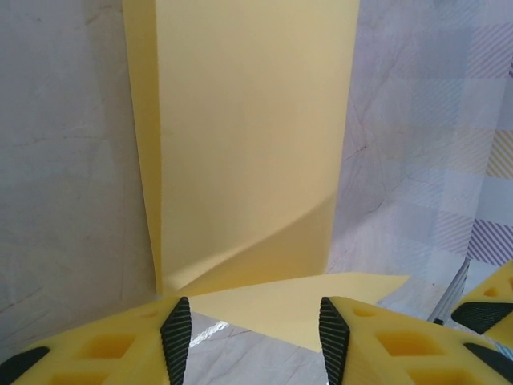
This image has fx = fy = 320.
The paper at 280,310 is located 0.06 m from the end effector's fingertips.
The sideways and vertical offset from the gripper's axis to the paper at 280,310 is 0.01 m to the right and 0.04 m down.
